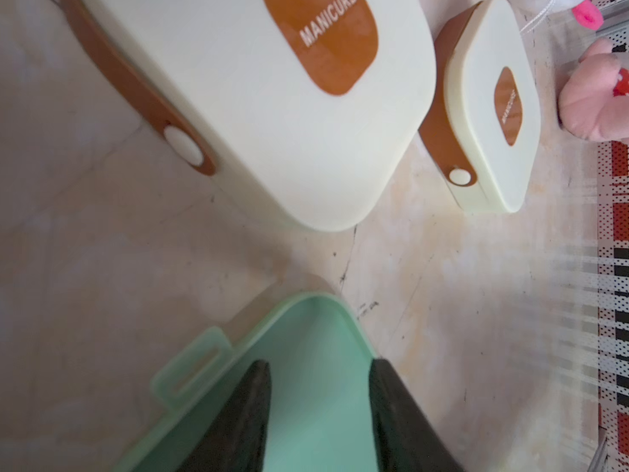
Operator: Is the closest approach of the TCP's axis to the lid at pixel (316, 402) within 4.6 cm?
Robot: Yes.
